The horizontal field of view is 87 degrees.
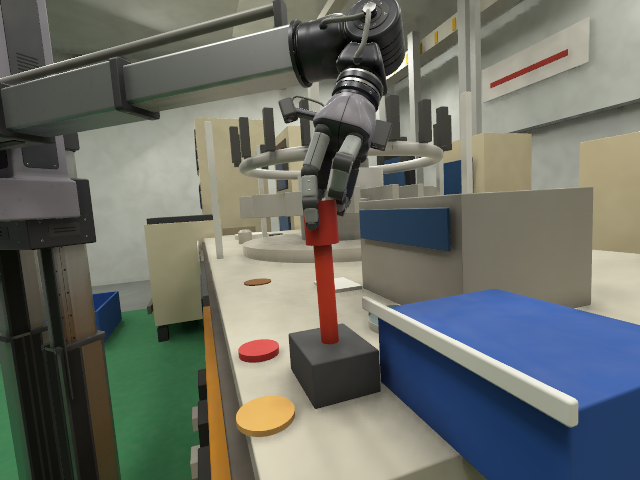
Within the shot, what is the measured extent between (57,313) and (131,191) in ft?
17.70

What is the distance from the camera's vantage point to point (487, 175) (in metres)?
2.63

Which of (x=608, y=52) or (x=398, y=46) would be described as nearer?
(x=398, y=46)

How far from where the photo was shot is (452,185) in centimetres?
293.2

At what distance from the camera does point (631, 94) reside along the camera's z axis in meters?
3.26

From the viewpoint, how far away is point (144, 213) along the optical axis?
5640 mm

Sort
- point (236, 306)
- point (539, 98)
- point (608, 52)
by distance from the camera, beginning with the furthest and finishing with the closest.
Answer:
point (539, 98), point (608, 52), point (236, 306)

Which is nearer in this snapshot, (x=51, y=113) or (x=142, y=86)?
(x=142, y=86)

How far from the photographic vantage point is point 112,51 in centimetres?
55.9

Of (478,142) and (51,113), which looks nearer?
(51,113)

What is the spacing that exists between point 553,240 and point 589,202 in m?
0.11

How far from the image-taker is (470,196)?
519mm

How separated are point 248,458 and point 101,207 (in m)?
6.19

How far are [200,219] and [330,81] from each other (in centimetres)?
482.9

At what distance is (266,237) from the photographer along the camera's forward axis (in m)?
2.00

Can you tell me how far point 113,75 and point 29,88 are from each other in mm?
195

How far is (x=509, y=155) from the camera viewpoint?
8.824 ft

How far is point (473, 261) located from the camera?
0.53 m

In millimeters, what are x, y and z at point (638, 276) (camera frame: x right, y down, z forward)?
(768, 88, 815)

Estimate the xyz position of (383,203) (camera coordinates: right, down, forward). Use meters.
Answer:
(0.137, -0.079, 0.729)

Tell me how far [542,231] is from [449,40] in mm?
4902

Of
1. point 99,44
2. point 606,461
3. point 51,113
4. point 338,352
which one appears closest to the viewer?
point 606,461

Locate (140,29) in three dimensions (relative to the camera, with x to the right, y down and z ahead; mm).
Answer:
(-2441, -2862, 4597)
